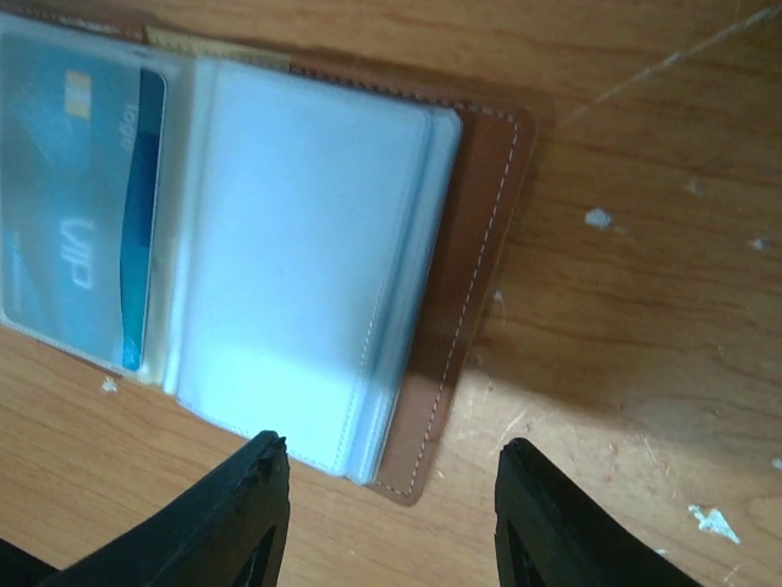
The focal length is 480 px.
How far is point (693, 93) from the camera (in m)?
0.091
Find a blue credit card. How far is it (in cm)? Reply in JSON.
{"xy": [80, 113], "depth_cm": 12.6}
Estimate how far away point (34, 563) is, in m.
0.202
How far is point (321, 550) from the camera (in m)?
0.149
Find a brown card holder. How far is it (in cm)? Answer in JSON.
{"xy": [497, 131], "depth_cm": 10.4}
